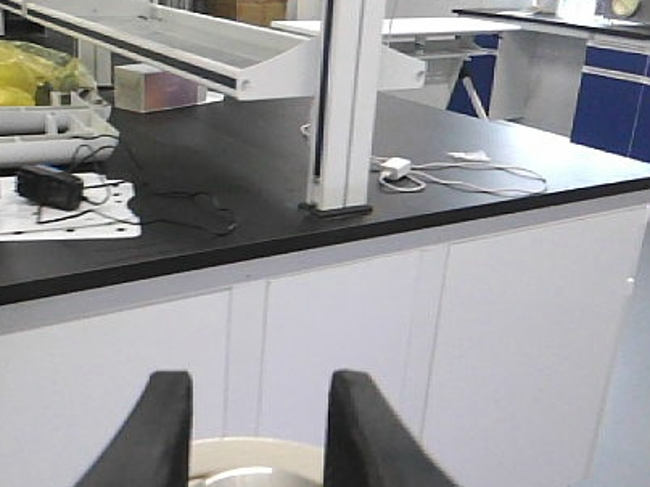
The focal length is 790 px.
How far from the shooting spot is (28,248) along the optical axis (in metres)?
0.967

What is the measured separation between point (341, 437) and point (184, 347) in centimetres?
96.2

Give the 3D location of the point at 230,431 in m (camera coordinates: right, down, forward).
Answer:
(-0.138, 0.276, 1.154)

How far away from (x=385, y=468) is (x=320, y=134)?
106.0 cm

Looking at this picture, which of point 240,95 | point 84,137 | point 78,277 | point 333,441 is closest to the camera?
point 333,441

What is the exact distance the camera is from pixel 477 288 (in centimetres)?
134.7

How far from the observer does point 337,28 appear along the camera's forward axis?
1.081m

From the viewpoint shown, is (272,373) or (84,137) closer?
(272,373)

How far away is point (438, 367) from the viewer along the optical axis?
1.354 m

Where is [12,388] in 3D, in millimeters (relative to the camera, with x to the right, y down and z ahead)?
(-371, 172, 917)

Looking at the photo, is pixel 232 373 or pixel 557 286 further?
pixel 557 286

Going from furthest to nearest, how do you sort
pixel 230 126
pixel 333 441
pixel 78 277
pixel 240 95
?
pixel 230 126, pixel 240 95, pixel 78 277, pixel 333 441

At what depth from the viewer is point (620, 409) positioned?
7.434 ft

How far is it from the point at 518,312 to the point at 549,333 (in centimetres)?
11.1

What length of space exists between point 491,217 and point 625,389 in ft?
4.293

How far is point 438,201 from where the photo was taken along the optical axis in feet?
4.180

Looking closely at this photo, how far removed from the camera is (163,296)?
0.993 metres

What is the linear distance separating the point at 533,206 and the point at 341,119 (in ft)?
1.328

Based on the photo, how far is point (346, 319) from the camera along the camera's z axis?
1.197m

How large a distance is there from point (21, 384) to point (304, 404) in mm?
440

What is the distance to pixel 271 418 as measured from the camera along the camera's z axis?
117.3 centimetres

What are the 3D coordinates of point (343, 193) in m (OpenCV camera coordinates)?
(0.026, -0.073, 1.171)
